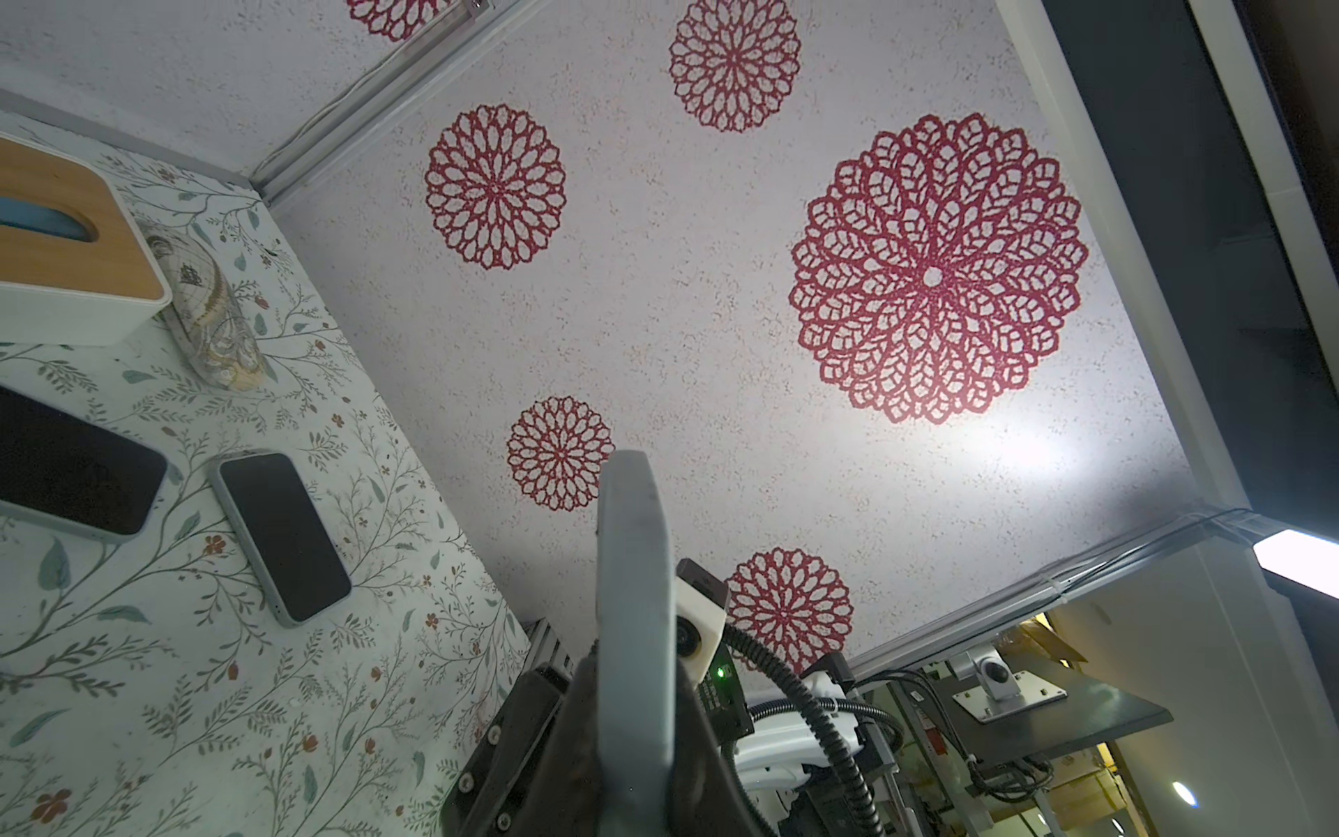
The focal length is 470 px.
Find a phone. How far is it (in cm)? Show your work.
Pixel: (258, 483)
Edge pixels: (243, 454), (319, 611)
Span in pixels = √((319 − 243)² + (611 − 454)²) = 174 px
Physical span ≈ 14.8 cm
Distance = focal length × physical span / span in pixels = 470 × 14.8 / 174 = 40.0 cm
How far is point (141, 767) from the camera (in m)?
0.277
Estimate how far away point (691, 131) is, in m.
0.635
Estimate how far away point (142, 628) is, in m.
0.307
